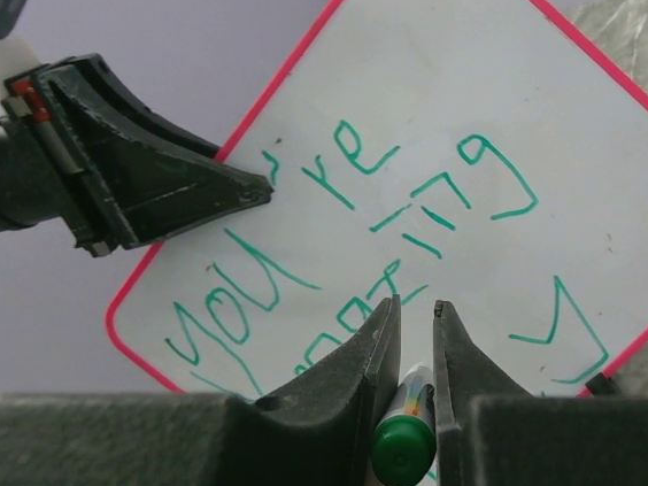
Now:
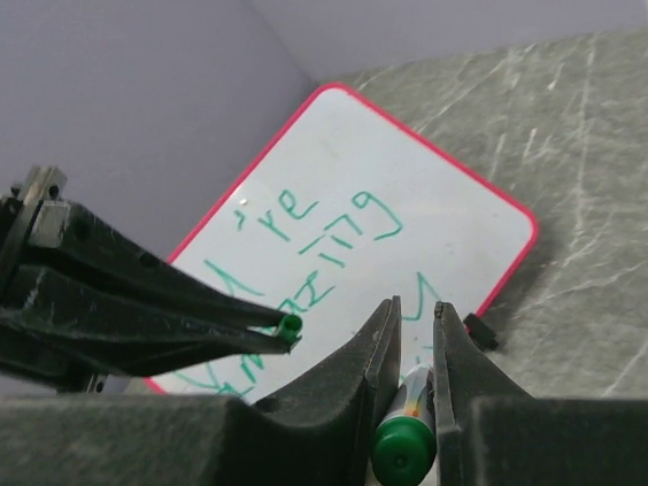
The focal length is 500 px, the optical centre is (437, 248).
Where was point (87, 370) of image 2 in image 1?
moved
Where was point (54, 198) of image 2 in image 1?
moved
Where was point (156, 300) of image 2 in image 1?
moved
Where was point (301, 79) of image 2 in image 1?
hidden
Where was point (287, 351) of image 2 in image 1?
hidden
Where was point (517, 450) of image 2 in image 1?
on the gripper
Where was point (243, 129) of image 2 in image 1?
hidden
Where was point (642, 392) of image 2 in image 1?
out of view
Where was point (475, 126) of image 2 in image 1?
hidden
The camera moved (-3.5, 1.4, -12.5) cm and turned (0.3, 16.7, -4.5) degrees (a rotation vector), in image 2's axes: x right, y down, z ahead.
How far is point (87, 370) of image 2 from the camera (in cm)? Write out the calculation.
In image 1: it moved, so can't triangulate
Estimated depth ~ 22.6 cm
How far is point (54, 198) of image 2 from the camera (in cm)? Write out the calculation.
In image 1: it moved, so can't triangulate
Estimated depth ~ 20.5 cm
